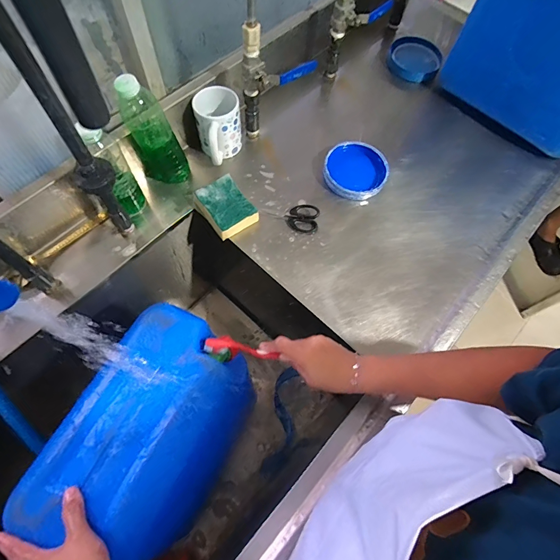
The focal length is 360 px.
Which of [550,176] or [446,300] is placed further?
[550,176]

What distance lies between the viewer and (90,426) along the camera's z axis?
1.431 feet

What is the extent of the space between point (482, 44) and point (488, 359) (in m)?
0.629

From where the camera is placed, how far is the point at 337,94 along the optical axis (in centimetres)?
84.9

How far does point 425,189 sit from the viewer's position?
0.712 metres

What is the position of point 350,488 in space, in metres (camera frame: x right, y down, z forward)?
(0.065, 0.192, 0.327)

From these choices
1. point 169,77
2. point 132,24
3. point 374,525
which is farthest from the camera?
point 169,77

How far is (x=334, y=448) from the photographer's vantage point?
1.736ft

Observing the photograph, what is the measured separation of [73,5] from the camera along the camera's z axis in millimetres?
523

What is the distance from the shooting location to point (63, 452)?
423 mm

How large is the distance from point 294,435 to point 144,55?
0.825 metres

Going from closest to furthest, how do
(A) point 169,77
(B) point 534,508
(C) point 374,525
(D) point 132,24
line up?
(B) point 534,508 < (C) point 374,525 < (D) point 132,24 < (A) point 169,77

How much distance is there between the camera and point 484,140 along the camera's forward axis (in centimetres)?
76.7

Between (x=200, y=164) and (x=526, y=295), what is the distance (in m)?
1.537

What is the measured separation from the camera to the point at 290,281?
0.597 meters

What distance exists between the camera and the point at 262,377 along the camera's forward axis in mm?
883

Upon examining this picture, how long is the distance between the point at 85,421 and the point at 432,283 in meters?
0.566

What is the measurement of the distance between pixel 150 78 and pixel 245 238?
33.9 centimetres

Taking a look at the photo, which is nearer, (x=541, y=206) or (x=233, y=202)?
(x=233, y=202)

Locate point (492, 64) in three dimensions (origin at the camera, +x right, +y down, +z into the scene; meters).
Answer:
(0.408, -0.414, 0.681)

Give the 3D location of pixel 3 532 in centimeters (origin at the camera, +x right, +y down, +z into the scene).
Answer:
(-30.5, 27.9, 39.2)

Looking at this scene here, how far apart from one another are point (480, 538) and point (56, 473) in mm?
434
